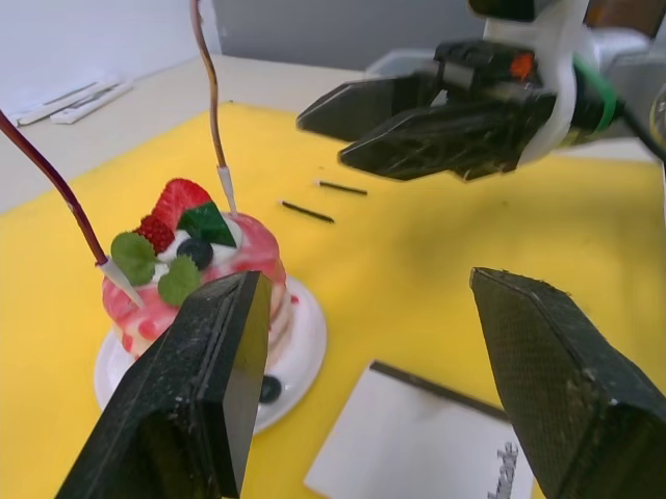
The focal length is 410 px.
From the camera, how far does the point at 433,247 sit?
28.5cm

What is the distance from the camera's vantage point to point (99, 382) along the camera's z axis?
0.654 ft

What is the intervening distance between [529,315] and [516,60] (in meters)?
0.141

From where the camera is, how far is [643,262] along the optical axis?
264 mm

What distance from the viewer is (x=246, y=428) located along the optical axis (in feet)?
0.230

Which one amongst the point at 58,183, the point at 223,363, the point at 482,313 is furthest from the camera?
the point at 58,183

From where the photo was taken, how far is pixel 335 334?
0.233 metres

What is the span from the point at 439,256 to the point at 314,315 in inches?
3.93

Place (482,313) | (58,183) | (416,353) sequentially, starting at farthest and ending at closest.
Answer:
1. (416,353)
2. (58,183)
3. (482,313)

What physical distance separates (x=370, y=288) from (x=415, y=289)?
2.8cm

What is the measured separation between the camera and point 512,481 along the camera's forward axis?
0.163m

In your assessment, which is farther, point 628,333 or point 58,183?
point 628,333

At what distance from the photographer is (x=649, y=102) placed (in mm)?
220

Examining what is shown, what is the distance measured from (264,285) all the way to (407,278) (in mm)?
180

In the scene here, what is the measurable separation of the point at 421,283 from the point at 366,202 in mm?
97

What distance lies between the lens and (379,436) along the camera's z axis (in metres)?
0.183

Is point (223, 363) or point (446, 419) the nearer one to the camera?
point (223, 363)

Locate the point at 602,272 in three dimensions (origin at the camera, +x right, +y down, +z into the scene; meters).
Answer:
(0.172, 0.016, 0.259)

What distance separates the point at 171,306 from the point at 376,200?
207mm

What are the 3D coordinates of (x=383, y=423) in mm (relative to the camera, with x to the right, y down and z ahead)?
(24, 80, 187)

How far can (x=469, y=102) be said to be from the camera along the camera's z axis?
0.166 metres

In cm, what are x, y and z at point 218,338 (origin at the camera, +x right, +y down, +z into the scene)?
(-1.8, 1.5, 6.6)

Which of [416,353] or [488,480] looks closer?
[488,480]
